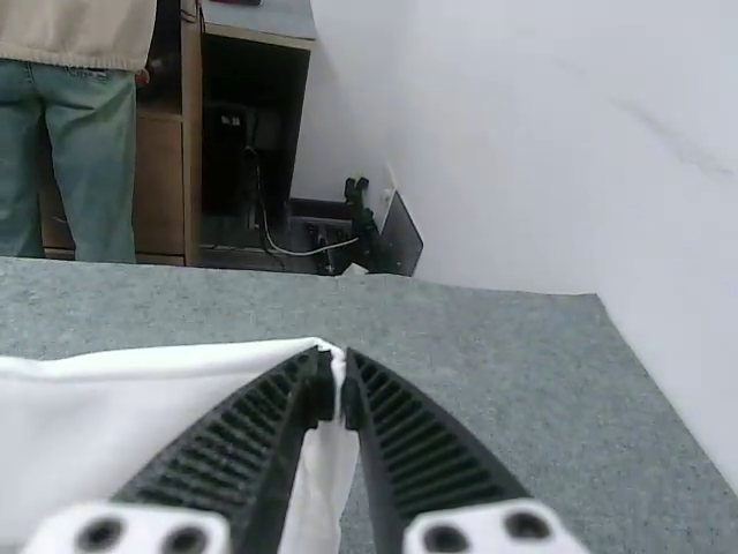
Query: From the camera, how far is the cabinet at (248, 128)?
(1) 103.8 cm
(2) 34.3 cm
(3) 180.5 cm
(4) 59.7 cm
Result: 3
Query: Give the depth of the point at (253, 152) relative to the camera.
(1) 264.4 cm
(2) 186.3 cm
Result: 2
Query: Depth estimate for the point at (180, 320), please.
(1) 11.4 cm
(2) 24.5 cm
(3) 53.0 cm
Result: 3
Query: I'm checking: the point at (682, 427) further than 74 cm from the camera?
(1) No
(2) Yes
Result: 1
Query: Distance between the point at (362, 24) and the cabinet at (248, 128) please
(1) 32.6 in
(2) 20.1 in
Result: 2
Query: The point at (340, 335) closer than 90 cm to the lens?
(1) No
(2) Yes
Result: 2
